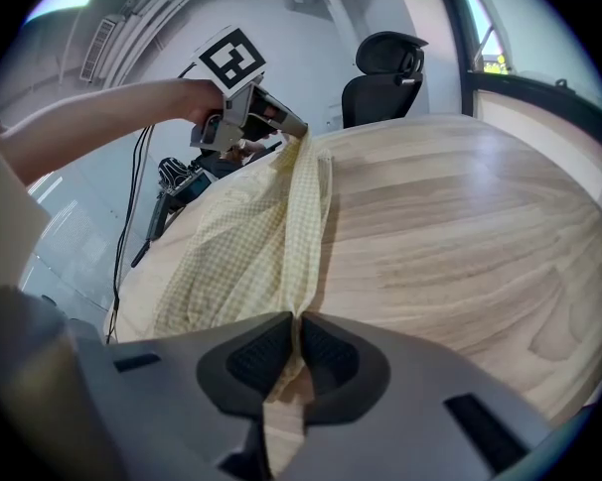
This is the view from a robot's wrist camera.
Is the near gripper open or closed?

The near gripper is closed, pinching the cloth.

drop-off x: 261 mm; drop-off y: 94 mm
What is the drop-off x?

261 mm

How far are the spot at x=377, y=186 and the spot near x=246, y=235 from each other in mm?

My estimate is 172 mm.

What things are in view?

Checked cloth, wooden table, two grippers, office chair, black-and-white marker, cables, window, a person's arm

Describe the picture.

Two hand-held grippers hold a yellow checked cloth over a light wooden table, with a black office chair behind it.

